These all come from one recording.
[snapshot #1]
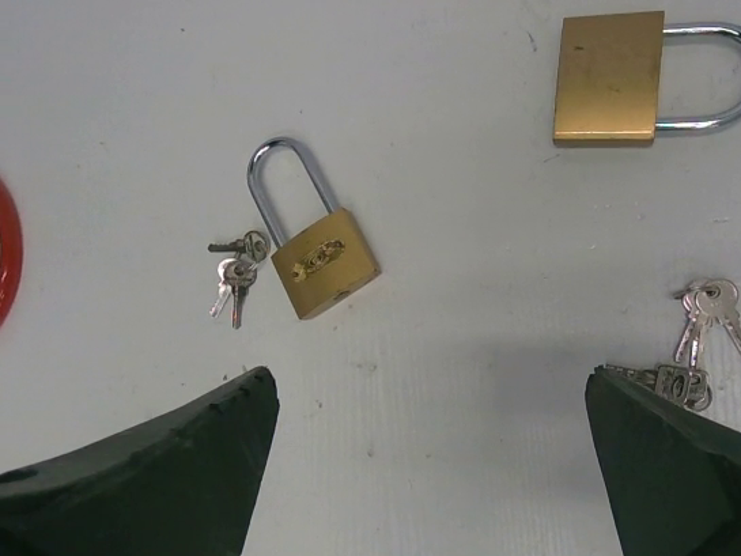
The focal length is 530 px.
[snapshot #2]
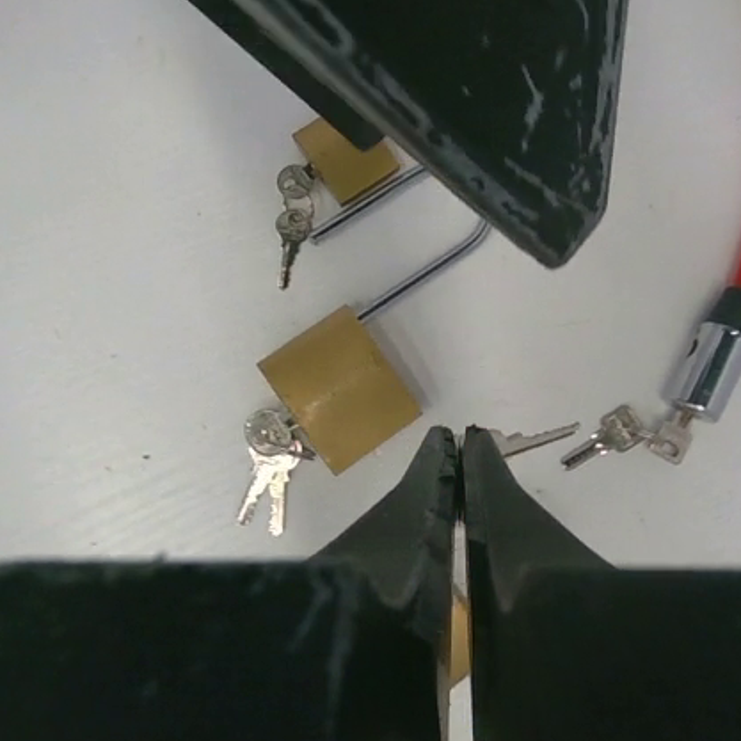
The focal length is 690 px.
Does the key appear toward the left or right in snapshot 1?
left
